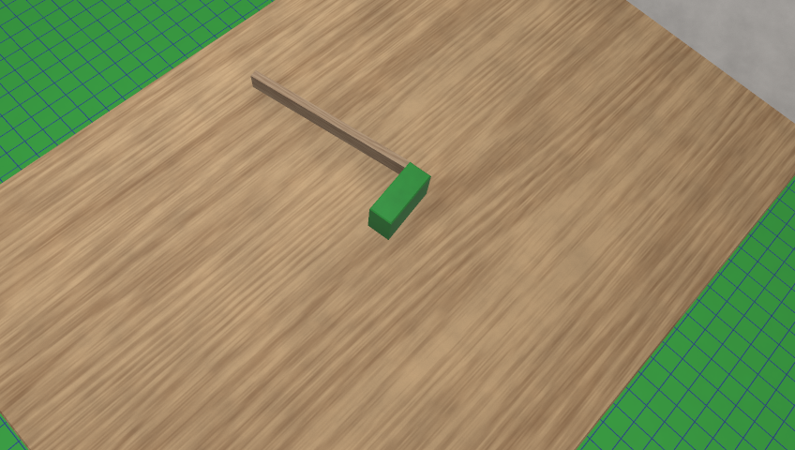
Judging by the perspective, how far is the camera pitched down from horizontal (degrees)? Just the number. 66
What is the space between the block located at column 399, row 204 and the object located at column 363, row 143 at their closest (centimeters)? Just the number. 0.5
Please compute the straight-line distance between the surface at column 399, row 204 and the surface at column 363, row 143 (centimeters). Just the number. 10.4
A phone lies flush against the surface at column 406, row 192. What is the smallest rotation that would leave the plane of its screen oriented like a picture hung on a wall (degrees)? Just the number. 90
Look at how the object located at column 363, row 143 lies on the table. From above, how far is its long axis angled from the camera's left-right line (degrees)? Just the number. 32
